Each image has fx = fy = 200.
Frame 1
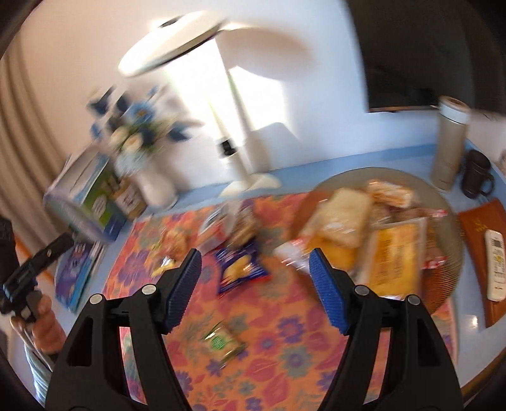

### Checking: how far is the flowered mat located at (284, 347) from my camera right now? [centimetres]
21.5 cm, roughly.

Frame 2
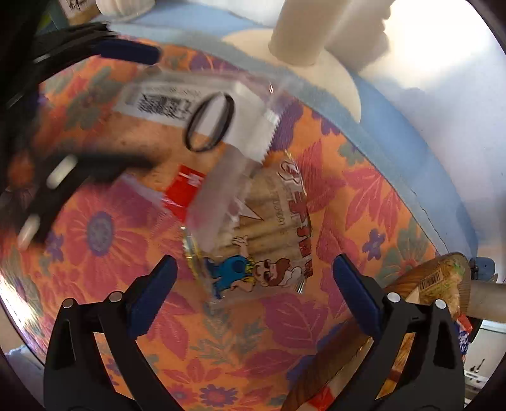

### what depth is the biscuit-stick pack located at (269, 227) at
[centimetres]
The depth is 10.1 cm.

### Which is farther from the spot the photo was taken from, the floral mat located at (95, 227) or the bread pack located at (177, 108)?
I think the floral mat.

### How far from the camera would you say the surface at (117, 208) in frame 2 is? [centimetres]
About 12.2 cm.

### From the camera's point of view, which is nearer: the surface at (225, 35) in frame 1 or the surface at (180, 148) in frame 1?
Closer: the surface at (225, 35) in frame 1

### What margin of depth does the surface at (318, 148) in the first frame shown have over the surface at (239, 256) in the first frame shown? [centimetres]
16.8 cm.

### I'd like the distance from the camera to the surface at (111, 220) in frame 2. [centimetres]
Close to 12.0 cm.

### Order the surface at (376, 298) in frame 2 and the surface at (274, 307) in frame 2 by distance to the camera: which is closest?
Should be the surface at (376, 298) in frame 2.

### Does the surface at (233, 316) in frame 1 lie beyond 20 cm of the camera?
yes

